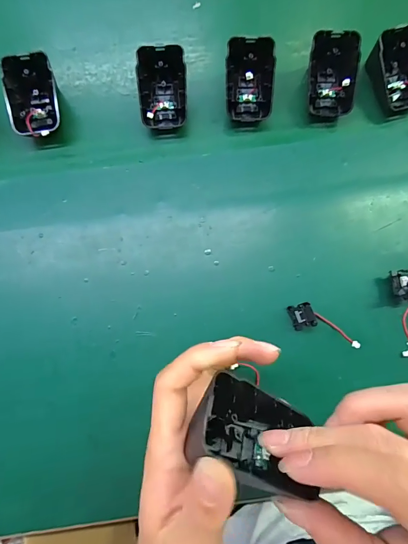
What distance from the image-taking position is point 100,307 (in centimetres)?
29.0

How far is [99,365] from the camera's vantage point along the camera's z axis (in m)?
0.284

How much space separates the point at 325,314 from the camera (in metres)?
0.287

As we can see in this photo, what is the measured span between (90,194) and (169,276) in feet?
0.355

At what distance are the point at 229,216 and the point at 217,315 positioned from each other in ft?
0.296

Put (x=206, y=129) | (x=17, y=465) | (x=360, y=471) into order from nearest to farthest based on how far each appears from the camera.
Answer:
(x=360, y=471) < (x=17, y=465) < (x=206, y=129)

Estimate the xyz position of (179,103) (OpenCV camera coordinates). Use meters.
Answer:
(-0.023, -0.159, 0.315)

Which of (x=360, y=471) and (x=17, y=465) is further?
(x=17, y=465)

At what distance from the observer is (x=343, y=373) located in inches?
11.10

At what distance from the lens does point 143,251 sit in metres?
0.298

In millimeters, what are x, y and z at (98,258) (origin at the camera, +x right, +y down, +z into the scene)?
(-94, -12, 296)

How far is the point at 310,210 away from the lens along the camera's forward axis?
304 millimetres

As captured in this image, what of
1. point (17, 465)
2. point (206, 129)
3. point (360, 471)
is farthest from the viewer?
point (206, 129)

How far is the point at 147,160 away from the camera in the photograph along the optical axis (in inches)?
12.73

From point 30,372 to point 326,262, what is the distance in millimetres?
274

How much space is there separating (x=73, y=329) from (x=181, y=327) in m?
0.092

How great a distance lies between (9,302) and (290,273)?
247 millimetres

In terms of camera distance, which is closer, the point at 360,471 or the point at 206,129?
the point at 360,471

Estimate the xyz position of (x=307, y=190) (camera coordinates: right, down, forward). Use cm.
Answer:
(9.4, -7.4, 30.6)

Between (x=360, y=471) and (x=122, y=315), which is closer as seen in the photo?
(x=360, y=471)

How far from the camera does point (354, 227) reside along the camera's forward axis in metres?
0.301

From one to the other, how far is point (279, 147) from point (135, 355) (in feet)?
0.760

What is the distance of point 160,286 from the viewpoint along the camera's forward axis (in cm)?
29.2
